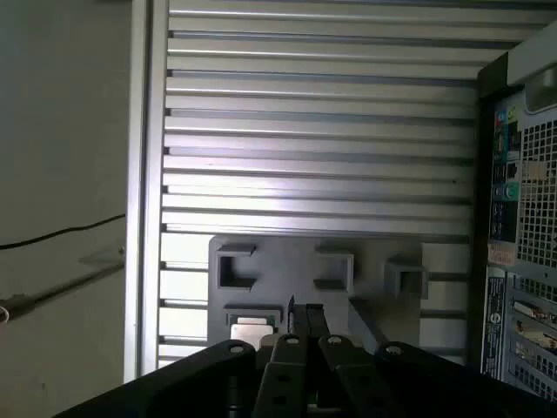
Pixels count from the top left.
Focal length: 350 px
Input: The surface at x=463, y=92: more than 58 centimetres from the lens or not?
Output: No
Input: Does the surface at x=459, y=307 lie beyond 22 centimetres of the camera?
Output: Yes
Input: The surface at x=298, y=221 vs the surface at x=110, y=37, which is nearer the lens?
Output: In this photo, of the surface at x=298, y=221 and the surface at x=110, y=37, the one closer to the camera is the surface at x=298, y=221.
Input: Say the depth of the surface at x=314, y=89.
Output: The camera sees the surface at x=314, y=89 at a depth of 35.1 centimetres.
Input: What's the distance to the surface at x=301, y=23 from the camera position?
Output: The distance between the lens and the surface at x=301, y=23 is 34.8 centimetres.
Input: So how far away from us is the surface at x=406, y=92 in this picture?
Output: The camera depth at the surface at x=406, y=92 is 34.8 centimetres.
